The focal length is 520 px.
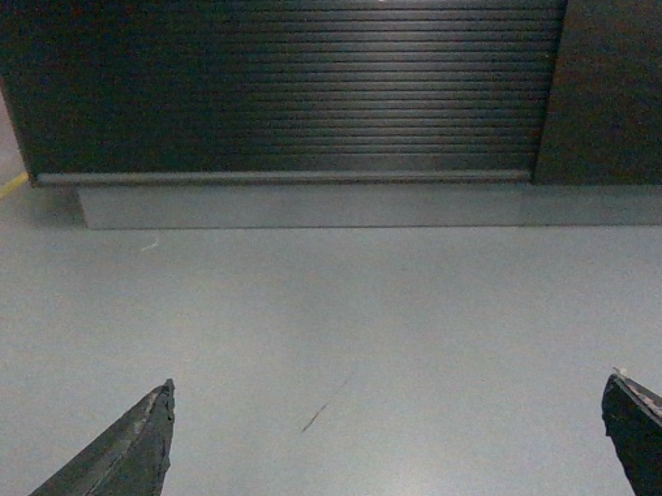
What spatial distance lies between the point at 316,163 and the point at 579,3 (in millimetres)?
667

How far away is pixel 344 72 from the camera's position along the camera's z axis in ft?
3.988

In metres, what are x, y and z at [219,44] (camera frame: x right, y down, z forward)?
(-0.249, -0.454, 1.197)

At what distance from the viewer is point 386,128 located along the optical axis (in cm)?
126.9

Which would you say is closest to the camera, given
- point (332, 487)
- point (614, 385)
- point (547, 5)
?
point (614, 385)

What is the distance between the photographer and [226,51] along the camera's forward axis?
120.2 centimetres

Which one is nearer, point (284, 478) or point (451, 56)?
point (284, 478)

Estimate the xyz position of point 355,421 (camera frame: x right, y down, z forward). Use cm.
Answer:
(4.0, 28.4, 83.9)

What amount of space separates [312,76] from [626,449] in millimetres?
1215

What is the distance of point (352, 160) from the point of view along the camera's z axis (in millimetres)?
1304

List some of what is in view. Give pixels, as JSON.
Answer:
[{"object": "plain dark panel", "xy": [650, 67]}]

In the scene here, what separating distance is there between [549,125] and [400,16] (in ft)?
1.413

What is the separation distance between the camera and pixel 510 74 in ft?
3.977

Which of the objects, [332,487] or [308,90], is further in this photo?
[308,90]

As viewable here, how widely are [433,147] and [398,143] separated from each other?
87 mm

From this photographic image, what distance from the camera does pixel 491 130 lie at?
4.166ft

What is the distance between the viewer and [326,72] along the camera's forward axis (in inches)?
47.85

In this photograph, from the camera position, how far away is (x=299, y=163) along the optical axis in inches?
51.53
